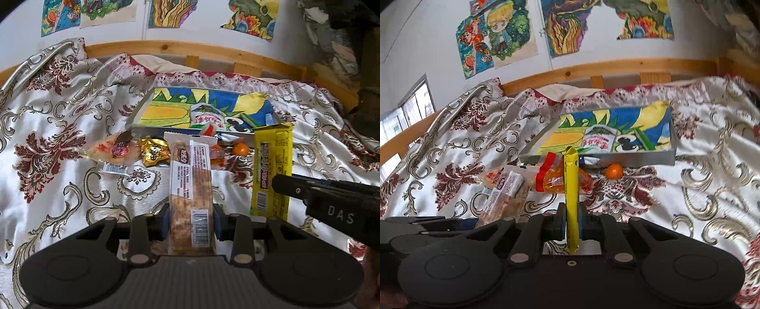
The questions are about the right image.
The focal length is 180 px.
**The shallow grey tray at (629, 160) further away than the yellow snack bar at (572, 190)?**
Yes

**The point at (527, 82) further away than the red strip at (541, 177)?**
Yes

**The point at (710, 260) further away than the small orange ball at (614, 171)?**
No

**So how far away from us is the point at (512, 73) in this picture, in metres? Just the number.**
0.749

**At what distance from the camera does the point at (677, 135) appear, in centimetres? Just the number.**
33.9

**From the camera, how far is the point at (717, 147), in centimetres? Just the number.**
25.7

